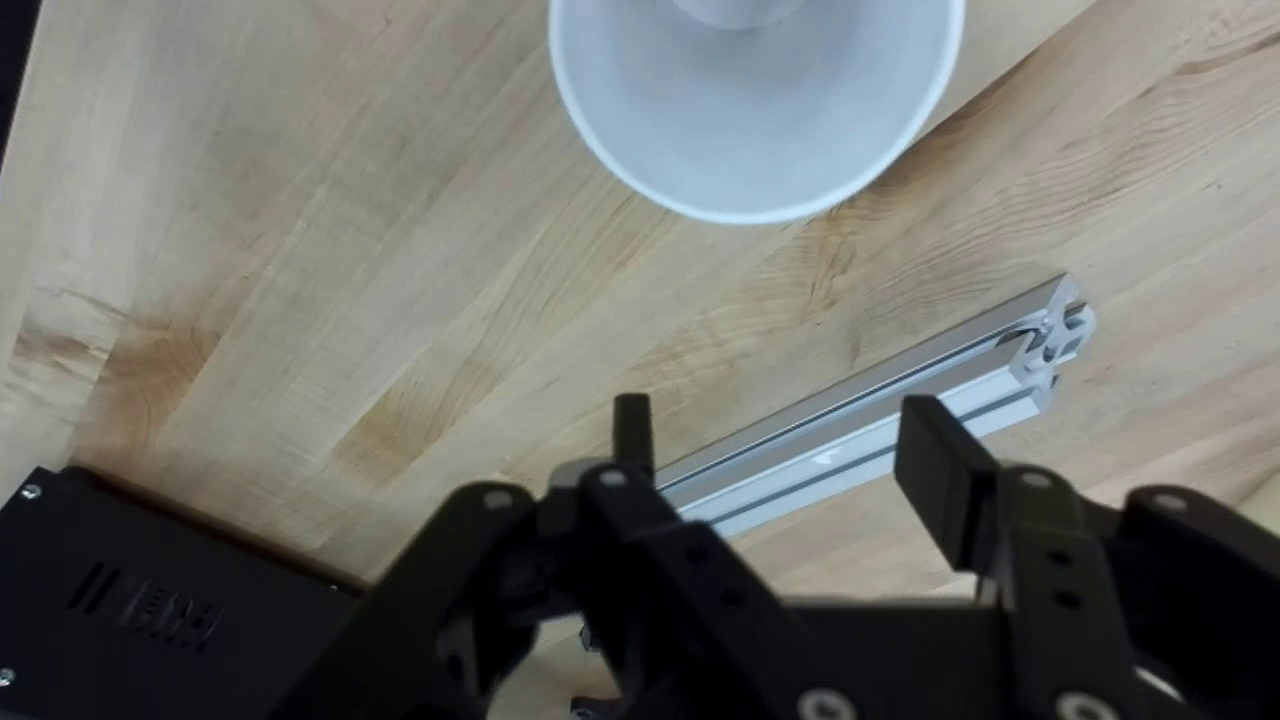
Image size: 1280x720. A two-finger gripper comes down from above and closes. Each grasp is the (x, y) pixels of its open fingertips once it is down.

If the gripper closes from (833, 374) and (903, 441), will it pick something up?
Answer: Yes

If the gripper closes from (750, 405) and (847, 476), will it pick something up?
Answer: Yes

